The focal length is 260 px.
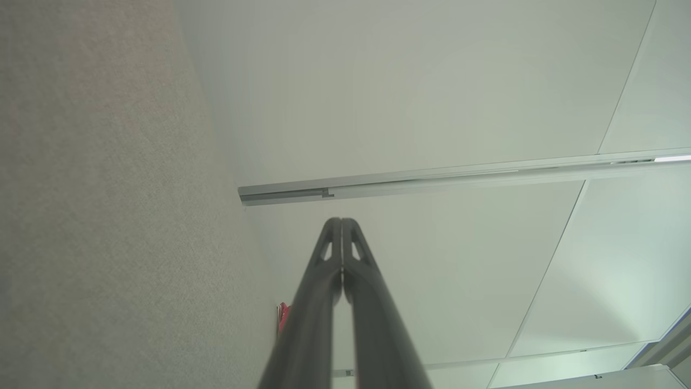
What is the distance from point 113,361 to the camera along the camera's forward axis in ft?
0.525

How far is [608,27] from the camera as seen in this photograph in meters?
0.573

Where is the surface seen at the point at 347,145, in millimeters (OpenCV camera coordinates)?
(2, -154, 680)

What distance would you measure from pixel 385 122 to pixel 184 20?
0.473 meters

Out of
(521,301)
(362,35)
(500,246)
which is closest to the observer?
(362,35)

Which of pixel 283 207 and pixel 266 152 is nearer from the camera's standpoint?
pixel 266 152

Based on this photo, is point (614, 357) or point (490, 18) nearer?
point (490, 18)

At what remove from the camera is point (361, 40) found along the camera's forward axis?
55.5 cm

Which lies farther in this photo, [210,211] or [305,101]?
[305,101]

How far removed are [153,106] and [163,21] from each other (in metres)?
0.109

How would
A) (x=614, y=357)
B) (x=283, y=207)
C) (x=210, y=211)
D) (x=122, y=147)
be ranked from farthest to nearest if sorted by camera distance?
(x=614, y=357)
(x=283, y=207)
(x=210, y=211)
(x=122, y=147)

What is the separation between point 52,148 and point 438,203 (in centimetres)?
79.9

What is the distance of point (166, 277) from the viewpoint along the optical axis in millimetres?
218

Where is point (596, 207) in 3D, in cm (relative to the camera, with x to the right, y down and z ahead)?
(82.3, 0.9, 84.0)

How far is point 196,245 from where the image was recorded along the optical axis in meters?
0.271

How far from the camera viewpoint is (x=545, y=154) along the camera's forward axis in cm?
74.1

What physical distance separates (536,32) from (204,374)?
854 mm

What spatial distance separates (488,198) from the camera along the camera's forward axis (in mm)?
800

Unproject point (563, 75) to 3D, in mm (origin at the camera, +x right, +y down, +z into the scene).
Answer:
(531, -317, 626)

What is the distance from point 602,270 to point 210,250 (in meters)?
1.383

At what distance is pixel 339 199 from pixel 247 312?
1.462ft

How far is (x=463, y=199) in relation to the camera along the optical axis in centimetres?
79.8

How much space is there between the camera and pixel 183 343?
229 millimetres
